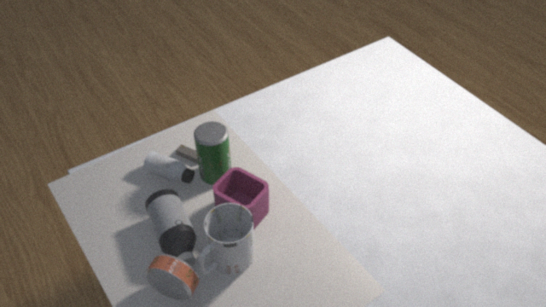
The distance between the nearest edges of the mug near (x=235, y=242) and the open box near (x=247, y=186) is 0.015 meters.
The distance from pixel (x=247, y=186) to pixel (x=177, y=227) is 0.166 meters.
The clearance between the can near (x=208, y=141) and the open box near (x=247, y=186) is 0.028 meters.
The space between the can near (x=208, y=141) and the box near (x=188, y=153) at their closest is 0.013 meters.
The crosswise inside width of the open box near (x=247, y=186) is 0.061 meters.
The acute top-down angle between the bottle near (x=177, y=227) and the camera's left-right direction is 65 deg.
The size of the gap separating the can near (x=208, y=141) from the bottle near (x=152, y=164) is 0.009 meters.
